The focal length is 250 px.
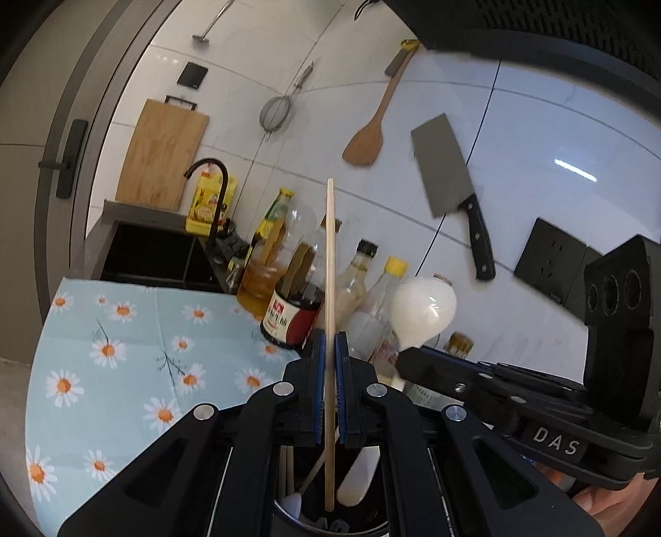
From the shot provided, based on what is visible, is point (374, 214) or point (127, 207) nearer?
point (374, 214)

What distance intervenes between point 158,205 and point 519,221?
39.51 inches

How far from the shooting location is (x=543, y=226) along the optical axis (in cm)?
25.0

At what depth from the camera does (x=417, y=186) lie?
0.41 metres

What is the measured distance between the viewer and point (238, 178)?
0.90 m

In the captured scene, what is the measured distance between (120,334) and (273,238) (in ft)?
1.11

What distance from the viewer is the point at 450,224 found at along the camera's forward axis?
0.36m

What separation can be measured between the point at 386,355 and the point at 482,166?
317 millimetres

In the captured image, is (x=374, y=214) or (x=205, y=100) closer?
(x=374, y=214)

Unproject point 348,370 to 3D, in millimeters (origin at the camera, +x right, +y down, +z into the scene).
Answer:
(6, 35, 90)

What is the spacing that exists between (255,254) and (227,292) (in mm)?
132

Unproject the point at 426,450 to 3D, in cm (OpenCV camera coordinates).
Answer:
(2.5, 4.5, 5.2)

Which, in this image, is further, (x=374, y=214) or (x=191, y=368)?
(x=374, y=214)

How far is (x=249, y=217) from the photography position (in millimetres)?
848

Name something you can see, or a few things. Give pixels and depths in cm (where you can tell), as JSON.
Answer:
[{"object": "wooden chopstick", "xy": [329, 264]}, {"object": "cleaver", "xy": [450, 181], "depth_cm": 35.0}, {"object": "daisy-print cloth", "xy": [123, 352], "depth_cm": 26.6}, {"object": "white spoon", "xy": [421, 311], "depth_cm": 13.5}, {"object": "black utensil holder", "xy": [306, 521]}]

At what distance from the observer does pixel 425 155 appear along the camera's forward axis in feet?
1.27

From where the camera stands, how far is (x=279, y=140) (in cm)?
77.4

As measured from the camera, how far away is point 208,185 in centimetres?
78.8
